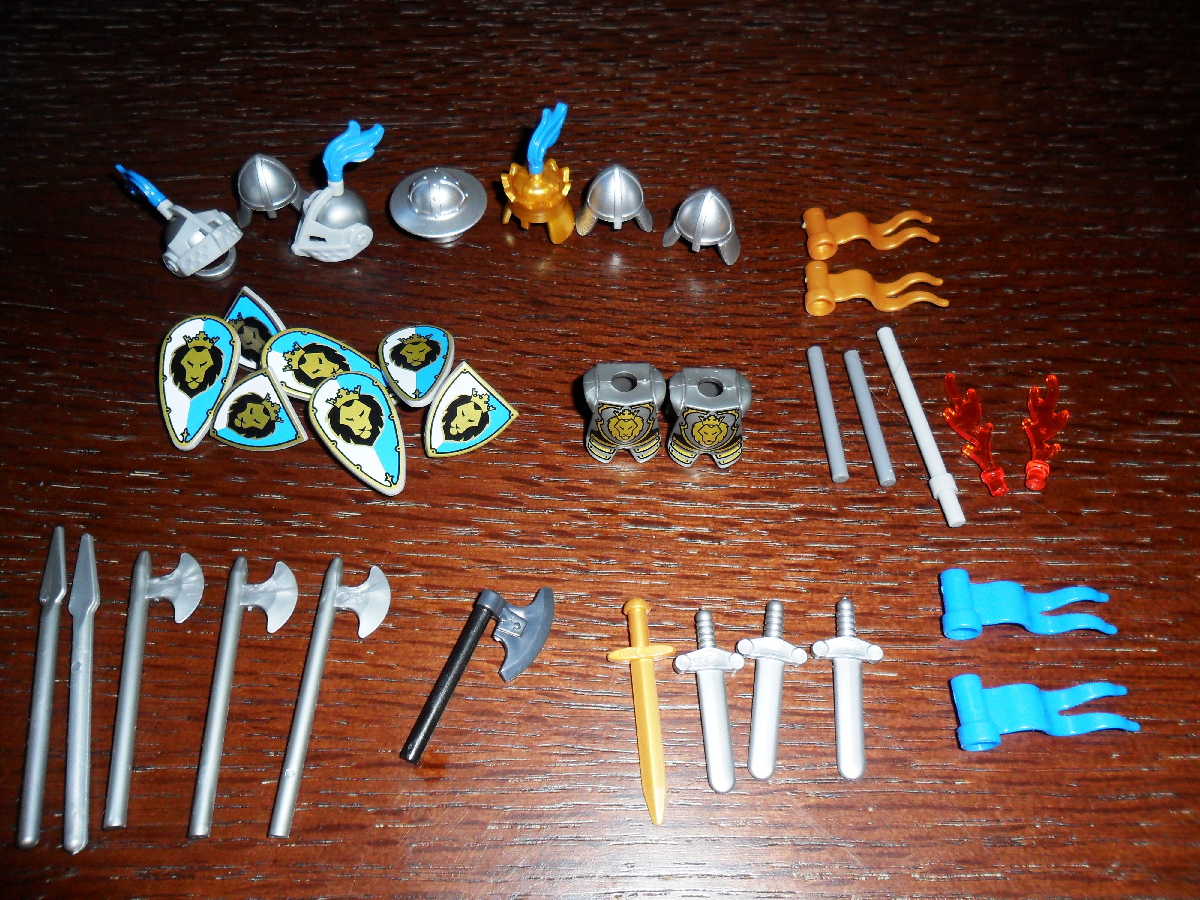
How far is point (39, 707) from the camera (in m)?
0.169
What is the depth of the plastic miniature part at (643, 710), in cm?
16.0
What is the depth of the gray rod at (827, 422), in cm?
19.3
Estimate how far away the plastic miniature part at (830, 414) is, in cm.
19.3
